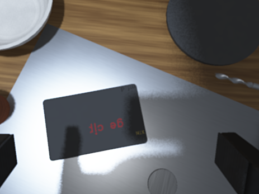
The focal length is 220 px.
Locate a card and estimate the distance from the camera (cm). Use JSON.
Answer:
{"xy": [93, 122], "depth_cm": 19.5}

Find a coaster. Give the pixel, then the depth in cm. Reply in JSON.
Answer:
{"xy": [215, 19], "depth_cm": 21.4}

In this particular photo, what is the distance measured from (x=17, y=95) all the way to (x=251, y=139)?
0.21 m

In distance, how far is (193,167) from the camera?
0.648ft

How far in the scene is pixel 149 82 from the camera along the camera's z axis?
0.20 m

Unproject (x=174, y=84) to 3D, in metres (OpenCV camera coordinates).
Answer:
(0.042, -0.012, 0.206)

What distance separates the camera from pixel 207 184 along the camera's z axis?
0.20 metres

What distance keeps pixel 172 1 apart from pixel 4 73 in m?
0.17

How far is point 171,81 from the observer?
206 mm

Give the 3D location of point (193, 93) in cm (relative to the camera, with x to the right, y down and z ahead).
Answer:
(5.9, -0.3, 20.6)

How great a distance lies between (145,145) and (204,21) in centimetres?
13.1

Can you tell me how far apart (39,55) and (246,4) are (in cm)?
20.8

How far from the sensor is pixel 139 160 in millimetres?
195

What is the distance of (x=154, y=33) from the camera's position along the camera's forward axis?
21.2 centimetres

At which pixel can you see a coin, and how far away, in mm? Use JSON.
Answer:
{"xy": [162, 184], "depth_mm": 192}

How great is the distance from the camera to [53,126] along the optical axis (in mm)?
192

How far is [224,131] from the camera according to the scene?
0.20m
